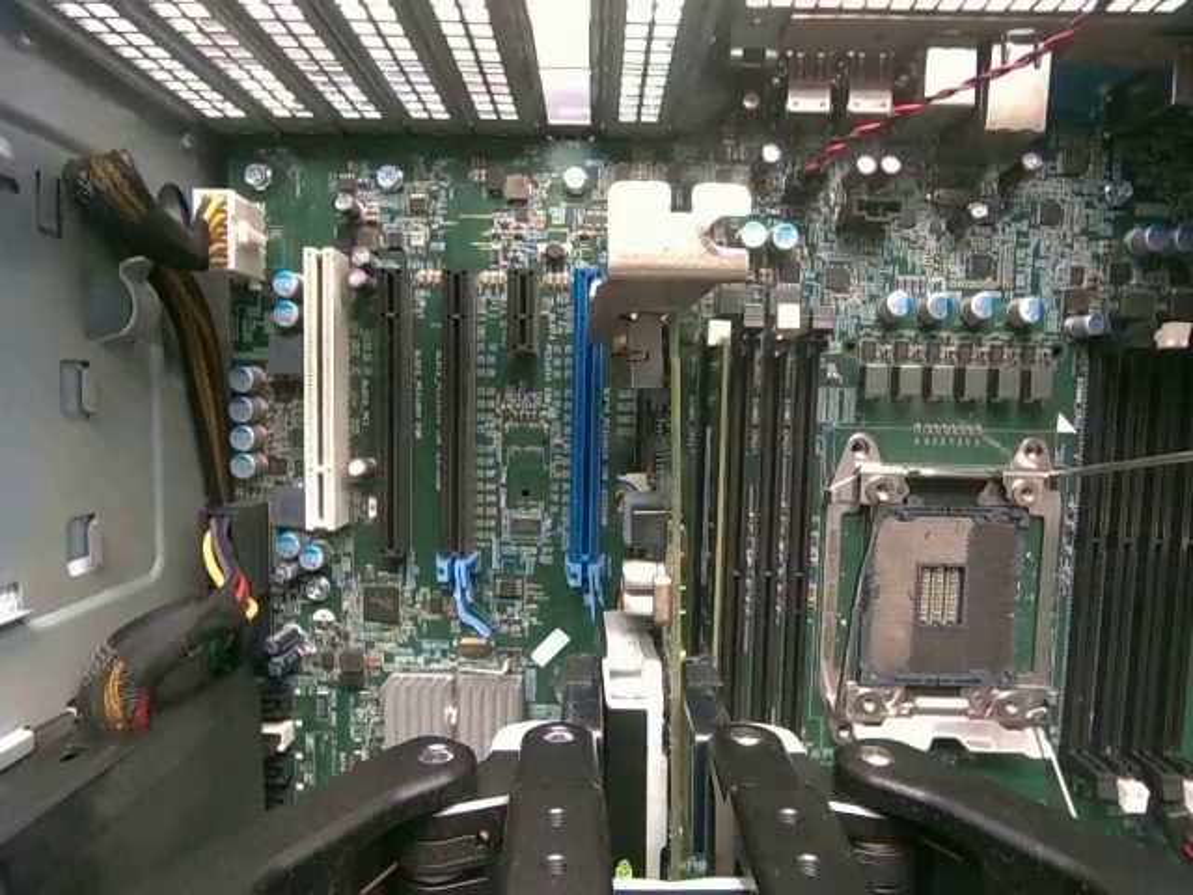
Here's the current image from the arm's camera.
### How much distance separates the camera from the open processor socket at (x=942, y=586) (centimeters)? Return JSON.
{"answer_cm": 23.7}

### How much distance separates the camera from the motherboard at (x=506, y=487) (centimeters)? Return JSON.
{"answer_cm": 23.7}

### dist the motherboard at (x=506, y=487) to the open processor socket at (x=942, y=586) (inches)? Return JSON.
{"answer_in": 5.7}

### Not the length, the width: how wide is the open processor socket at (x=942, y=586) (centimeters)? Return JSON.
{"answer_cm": 7.7}

